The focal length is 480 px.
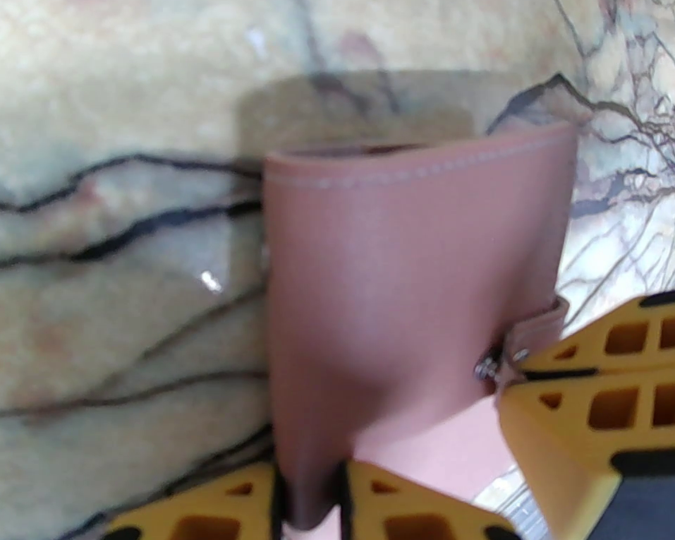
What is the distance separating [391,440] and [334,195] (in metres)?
0.056

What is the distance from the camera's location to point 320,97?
0.234 feet

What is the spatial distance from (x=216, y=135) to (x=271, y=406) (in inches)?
2.01

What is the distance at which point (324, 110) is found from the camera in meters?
0.073

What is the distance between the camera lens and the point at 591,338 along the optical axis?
0.301 feet

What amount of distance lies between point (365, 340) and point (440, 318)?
0.017 meters

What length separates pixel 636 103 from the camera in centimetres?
15.5

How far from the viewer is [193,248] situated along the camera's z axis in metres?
0.067

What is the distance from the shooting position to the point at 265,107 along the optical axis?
0.218 ft

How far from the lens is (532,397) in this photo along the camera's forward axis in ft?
0.287

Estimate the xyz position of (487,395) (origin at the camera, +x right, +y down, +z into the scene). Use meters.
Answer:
(0.038, 0.032, 0.111)

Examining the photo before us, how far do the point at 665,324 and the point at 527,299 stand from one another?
0.035 meters

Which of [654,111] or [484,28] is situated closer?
[484,28]

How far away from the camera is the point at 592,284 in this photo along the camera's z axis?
0.558 ft

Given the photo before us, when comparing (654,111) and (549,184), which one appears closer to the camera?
(549,184)

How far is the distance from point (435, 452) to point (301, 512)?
0.124 feet

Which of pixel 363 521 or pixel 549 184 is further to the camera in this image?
pixel 549 184

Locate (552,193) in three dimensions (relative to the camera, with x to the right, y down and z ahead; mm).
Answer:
(47, -16, 94)

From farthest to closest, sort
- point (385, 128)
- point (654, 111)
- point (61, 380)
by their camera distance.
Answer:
point (654, 111)
point (385, 128)
point (61, 380)

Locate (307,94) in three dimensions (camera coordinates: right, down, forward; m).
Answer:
(-0.005, -0.027, 0.070)

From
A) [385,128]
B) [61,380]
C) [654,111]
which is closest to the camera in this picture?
[61,380]

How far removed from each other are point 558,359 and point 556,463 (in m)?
0.027

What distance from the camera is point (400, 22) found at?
7.5 centimetres
